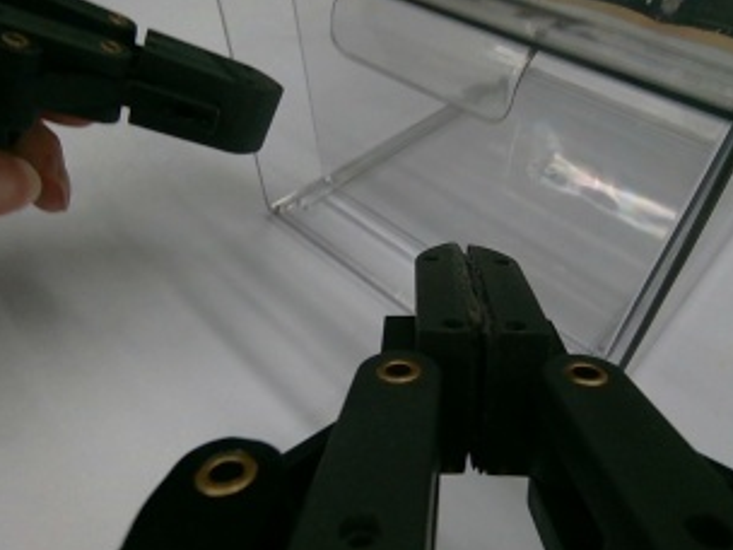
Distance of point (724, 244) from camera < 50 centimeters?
yes

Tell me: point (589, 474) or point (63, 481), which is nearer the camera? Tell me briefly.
Between point (589, 474) and point (63, 481), the one closer to the camera is point (589, 474).

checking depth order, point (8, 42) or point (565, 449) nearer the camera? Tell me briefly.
Point (8, 42) and point (565, 449) differ in depth, and the closer of them is point (565, 449).

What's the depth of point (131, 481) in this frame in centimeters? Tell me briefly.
From the viewpoint of this photo, point (131, 481) is 15.9 centimeters away.

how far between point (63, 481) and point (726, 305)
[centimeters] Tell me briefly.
The real-world distance between point (63, 481) and point (726, 305) is approximately 23.2 centimeters.

